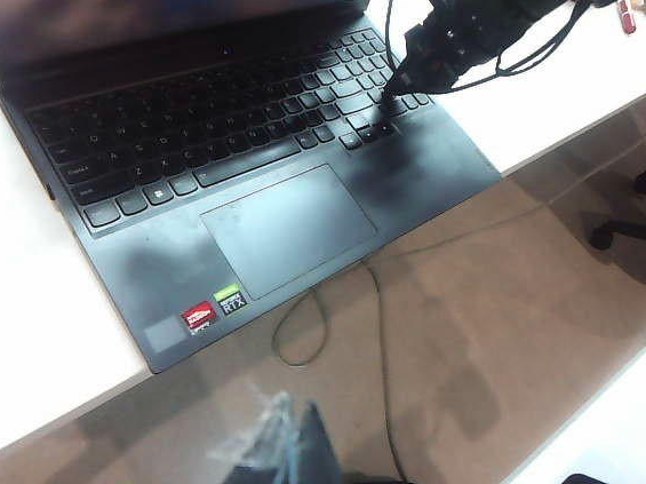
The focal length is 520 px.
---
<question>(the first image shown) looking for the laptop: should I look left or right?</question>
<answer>Left.</answer>
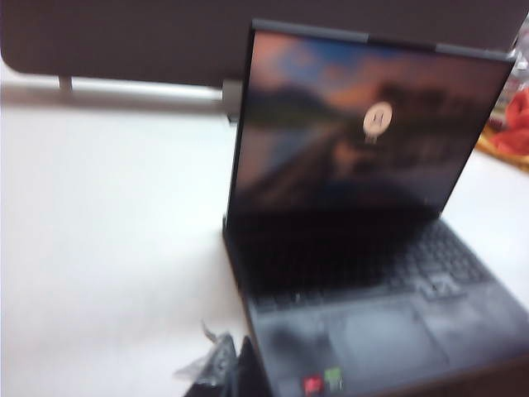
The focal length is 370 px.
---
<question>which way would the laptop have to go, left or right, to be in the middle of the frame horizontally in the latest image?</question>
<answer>Left.</answer>
